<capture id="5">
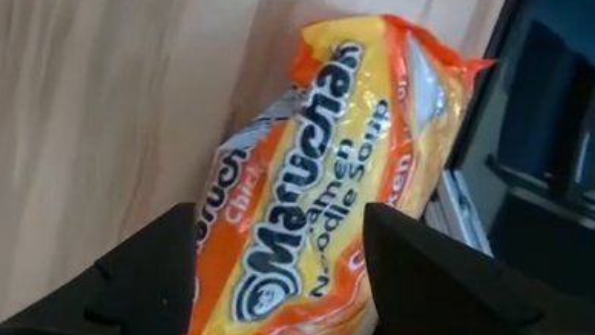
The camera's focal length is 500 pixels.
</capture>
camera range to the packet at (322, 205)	6.0 inches.
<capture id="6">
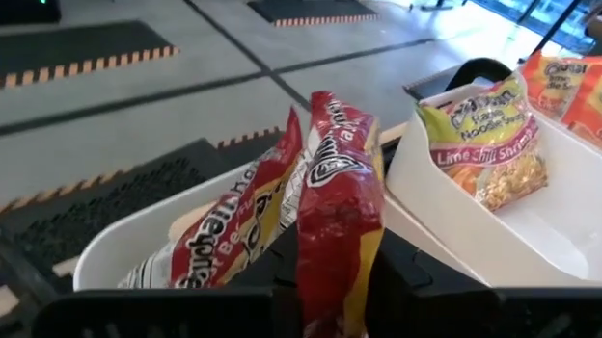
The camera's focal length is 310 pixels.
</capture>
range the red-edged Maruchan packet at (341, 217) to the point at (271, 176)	2.6 inches.
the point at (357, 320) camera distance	3.0 inches.
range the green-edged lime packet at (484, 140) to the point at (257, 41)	100.0 inches.
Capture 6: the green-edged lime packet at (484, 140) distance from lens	9.9 inches.
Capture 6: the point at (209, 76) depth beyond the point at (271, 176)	73.7 inches.
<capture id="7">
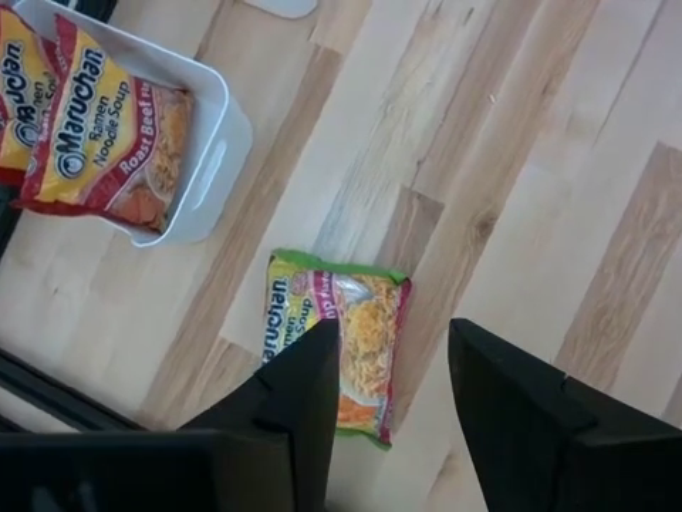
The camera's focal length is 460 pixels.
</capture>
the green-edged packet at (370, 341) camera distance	14.0 inches.
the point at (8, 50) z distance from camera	13.5 inches.
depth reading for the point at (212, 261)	16.3 inches.
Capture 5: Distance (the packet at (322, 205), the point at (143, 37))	2.8 inches.
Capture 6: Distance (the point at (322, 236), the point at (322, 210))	0.2 inches.
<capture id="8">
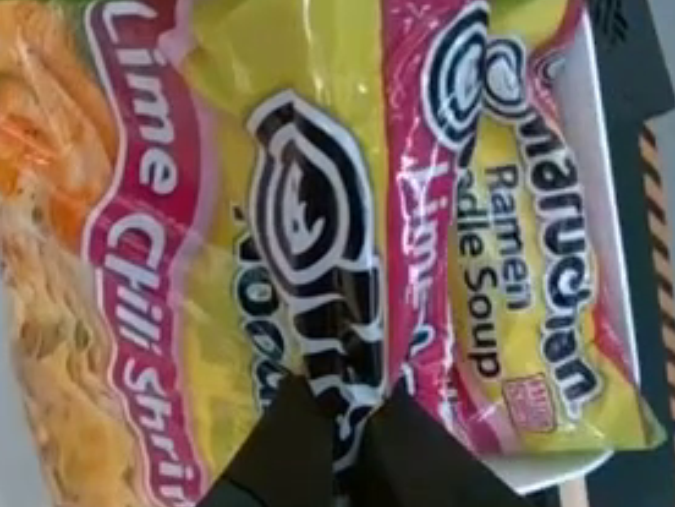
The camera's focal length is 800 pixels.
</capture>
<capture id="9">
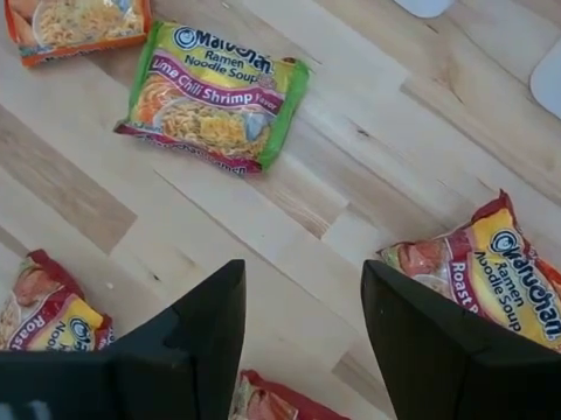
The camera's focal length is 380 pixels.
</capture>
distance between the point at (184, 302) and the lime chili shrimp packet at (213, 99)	10.9 inches.
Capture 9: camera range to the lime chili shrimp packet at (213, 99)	12.8 inches.
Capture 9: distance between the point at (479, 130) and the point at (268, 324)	10.5 inches.
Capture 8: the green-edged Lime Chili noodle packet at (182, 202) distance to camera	4.4 inches.
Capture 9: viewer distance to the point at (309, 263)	13.7 inches.
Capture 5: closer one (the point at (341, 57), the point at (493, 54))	The point at (341, 57).
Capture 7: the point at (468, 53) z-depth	15.4 inches.
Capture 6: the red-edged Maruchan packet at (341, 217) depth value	2.6 inches.
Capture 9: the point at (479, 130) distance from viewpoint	14.0 inches.
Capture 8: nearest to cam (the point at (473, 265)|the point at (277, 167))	The point at (277, 167).
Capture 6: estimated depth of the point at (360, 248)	2.7 inches.
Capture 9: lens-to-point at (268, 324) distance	13.5 inches.
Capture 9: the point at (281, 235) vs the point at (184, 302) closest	The point at (184, 302).
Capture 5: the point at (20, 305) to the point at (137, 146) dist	2.4 inches.
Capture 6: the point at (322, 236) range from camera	2.6 inches.
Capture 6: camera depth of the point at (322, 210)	2.6 inches.
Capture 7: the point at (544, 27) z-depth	15.1 inches.
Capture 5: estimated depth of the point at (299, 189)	5.8 inches.
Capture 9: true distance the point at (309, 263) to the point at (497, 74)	9.9 inches.
